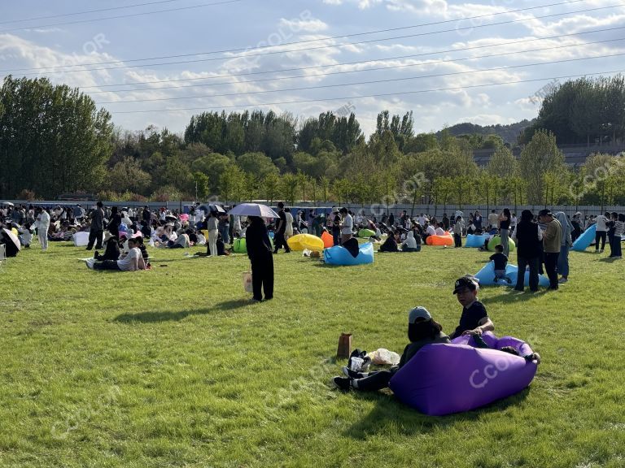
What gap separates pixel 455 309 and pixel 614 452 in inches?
240

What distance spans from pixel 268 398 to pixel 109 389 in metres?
1.65

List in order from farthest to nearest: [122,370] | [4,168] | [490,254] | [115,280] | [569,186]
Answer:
[4,168] → [569,186] → [490,254] → [115,280] → [122,370]

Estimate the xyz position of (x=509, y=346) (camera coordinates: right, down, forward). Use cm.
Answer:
(208, 119, 654)

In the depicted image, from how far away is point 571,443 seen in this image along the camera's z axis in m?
5.00

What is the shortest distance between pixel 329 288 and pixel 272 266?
6.29 ft

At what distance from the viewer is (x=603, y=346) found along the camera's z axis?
8094 mm

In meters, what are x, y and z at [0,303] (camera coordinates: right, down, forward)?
(-5.67, 1.26, 11.25)

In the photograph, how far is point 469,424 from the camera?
5.42 metres

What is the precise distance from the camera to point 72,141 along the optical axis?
6462cm

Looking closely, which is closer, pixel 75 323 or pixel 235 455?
pixel 235 455

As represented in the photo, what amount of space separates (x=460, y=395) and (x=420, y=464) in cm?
114

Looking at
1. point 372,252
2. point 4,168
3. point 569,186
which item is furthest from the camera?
point 4,168

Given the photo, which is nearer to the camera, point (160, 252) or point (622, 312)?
point (622, 312)

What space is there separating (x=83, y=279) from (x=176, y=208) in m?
34.5

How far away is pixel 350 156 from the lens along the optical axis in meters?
71.8

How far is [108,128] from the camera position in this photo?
6700 centimetres

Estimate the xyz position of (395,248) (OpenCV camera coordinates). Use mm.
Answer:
(3059, 527, 22922)

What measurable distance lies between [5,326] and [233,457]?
6124 millimetres

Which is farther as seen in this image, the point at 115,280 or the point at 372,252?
the point at 372,252

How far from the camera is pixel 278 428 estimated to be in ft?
17.5

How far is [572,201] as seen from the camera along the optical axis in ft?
161

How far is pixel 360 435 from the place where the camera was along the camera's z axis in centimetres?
518
